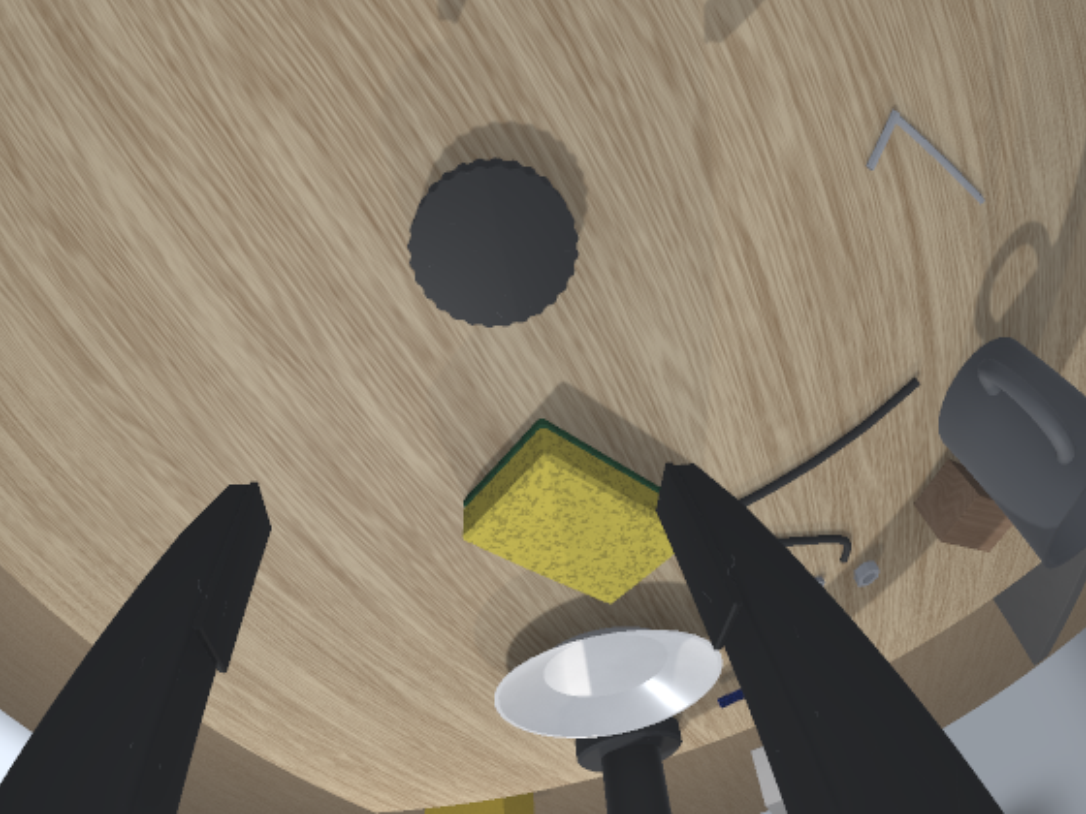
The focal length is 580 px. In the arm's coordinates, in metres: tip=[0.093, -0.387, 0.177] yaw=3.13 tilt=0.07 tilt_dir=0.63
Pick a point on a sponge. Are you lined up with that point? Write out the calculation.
Sponge: at (569, 514)
Spot straight below the gripper: (469, 294)
Offset right in the picture ≈ 0.039 m
Offset up in the picture ≈ -0.096 m
Picture right, in the arm's axes = (cos(yaw), sin(yaw)) = (cos(3.13), sin(3.13)) = (-1.000, 0.012)
Picture up, in the arm's axes = (-sin(yaw), cos(yaw)) = (-0.012, -1.000)
Move = offset right × picture right + offset up × picture up = 0.039 × (-1.000, 0.012) + (-0.096) × (-0.012, -1.000) = (-0.038, 0.096) m
New position = tip + move = (0.093, -0.387) + (-0.038, 0.096) = (0.055, -0.291) m
Distance to move = √((-0.038)² + 0.096²) = 0.103 m
Lined up (within 0.02 m)? 0.103 ≥ 0.02, so no
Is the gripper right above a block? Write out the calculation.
Block: at (962, 510)
Spot straight below the gripper: (469, 294)
Offset right in the picture ≈ 0.280 m
Offset up in the picture ≈ -0.124 m
Picture right, in the arm's axes = (cos(yaw), sin(yaw)) = (cos(3.13), sin(3.13)) = (-1.000, 0.012)
Picture up, in the arm's axes = (-sin(yaw), cos(yaw)) = (-0.012, -1.000)
Move = offset right × picture right + offset up × picture up = 0.280 × (-1.000, 0.012) + (-0.124) × (-0.012, -1.000) = (-0.279, 0.127) m
New position = tip + move = (0.093, -0.387) + (-0.279, 0.127) = (-0.186, -0.260) m
Distance to move = √((-0.279)² + 0.127²) = 0.307 m
Lined up (within 0.02 m)? 0.307 ≥ 0.02, so no
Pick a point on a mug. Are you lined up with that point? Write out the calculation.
Mug: at (1028, 456)
Spot straight below the gripper: (469, 294)
Offset right in the picture ≈ 0.259 m
Offset up in the picture ≈ -0.055 m
Picture right, in the arm's axes = (cos(yaw), sin(yaw)) = (cos(3.13), sin(3.13)) = (-1.000, 0.012)
Picture up, in the arm's axes = (-sin(yaw), cos(yaw)) = (-0.012, -1.000)
Move = offset right × picture right + offset up × picture up = 0.259 × (-1.000, 0.012) + (-0.055) × (-0.012, -1.000) = (-0.258, 0.058) m
New position = tip + move = (0.093, -0.387) + (-0.258, 0.058) = (-0.165, -0.329) m
Distance to move = √((-0.258)² + 0.058²) = 0.264 m
Lined up (within 0.02 m)? 0.264 ≥ 0.02, so no
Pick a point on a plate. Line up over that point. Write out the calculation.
Plate: at (607, 683)
Spot straight below the gripper: (469, 294)
Offset right in the picture ≈ 0.088 m
Offset up in the picture ≈ -0.292 m
Picture right, in the arm's axes = (cos(yaw), sin(yaw)) = (cos(3.13), sin(3.13)) = (-1.000, 0.012)
Picture up, in the arm's axes = (-sin(yaw), cos(yaw)) = (-0.012, -1.000)
Move = offset right × picture right + offset up × picture up = 0.088 × (-1.000, 0.012) + (-0.292) × (-0.012, -1.000) = (-0.084, 0.293) m
New position = tip + move = (0.093, -0.387) + (-0.084, 0.293) = (0.009, -0.094) m
Distance to move = √((-0.084)² + 0.293²) = 0.305 m
Lined up already (within 0.02 m)? 0.305 ≥ 0.02, so no
